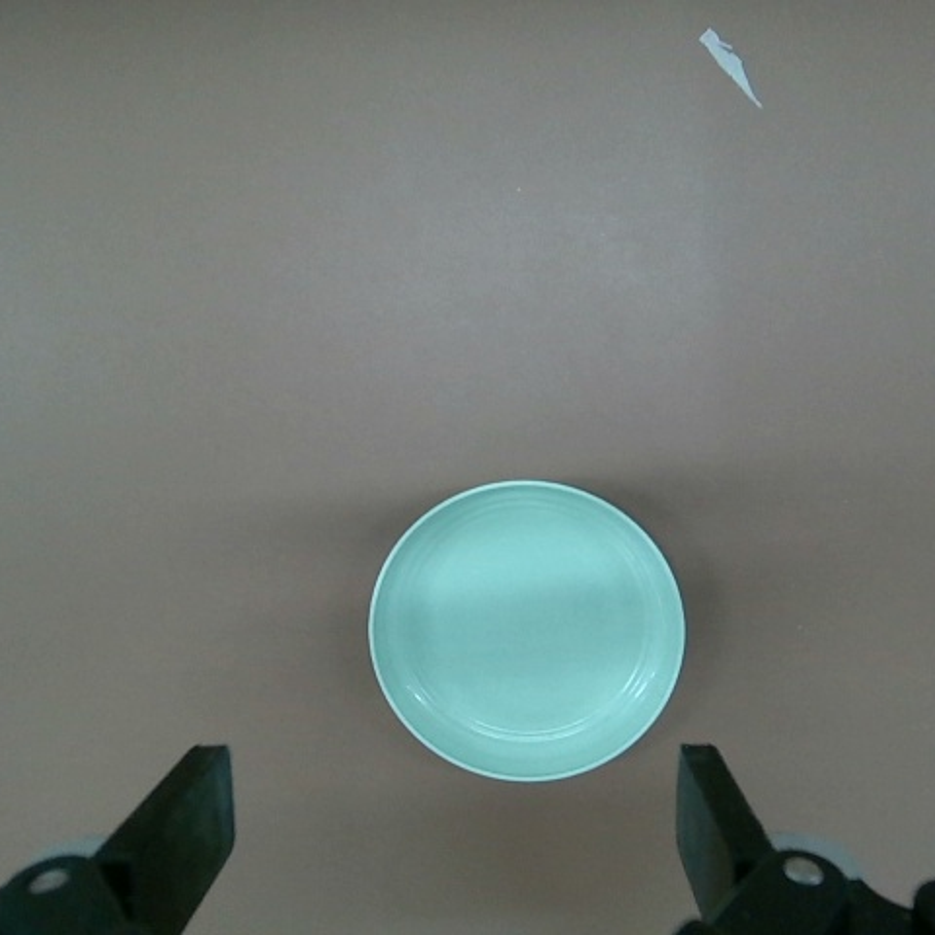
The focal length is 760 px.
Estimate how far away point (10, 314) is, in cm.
48.3
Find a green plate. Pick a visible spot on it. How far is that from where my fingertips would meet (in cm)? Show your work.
Where the fingertips would meet: pixel (457, 761), depth: about 16.4 cm
Green plate: pixel (526, 614), depth: about 49.2 cm
Forward = object depth - fingertip depth = 49.2 - 16.4 = 32.8 cm
Right of the fingertips: about 2.5 cm
Down from the fingertips: about 2.8 cm
Straight-line distance = sqrt(forward^2 + right^2 + down^2) = sqrt(32.8^2 + 2.5^2 + 2.8^2) = 33.0 cm
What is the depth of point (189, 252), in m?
0.472
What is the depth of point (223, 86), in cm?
45.8
